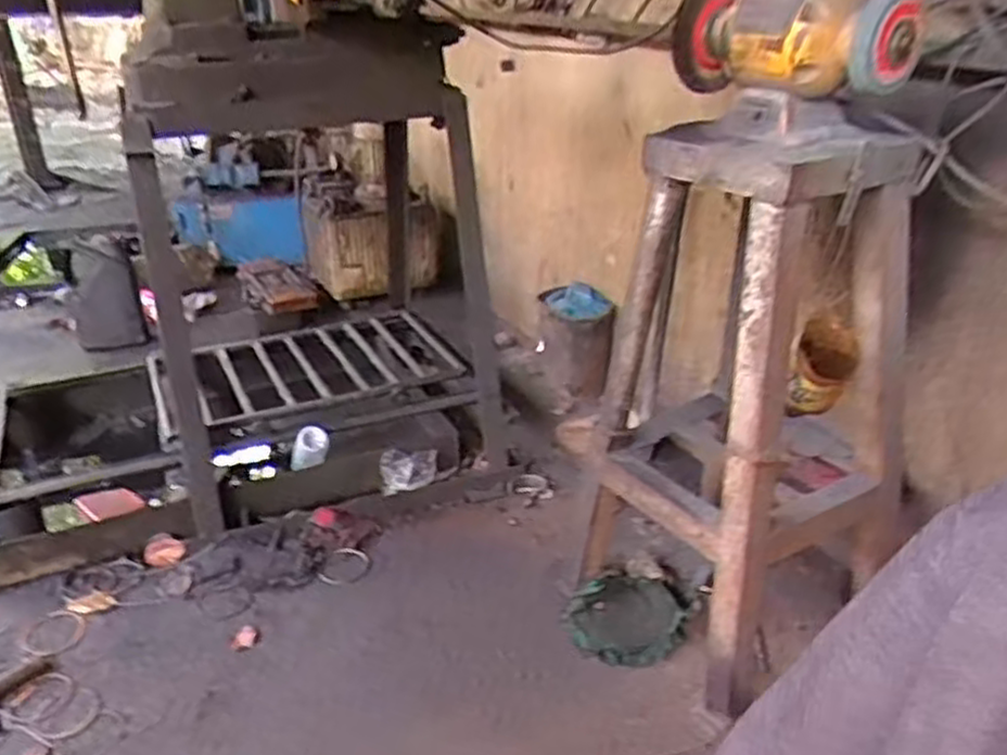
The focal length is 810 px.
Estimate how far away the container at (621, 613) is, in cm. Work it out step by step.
Edges: (566, 619), (689, 619)
Physical size ≈ 21.9 cm
Apparent size = 689 − 566 = 123 px
Depth = focal length × physical size / apparent size = 810 × 21.9 / 123 = 144.2 cm
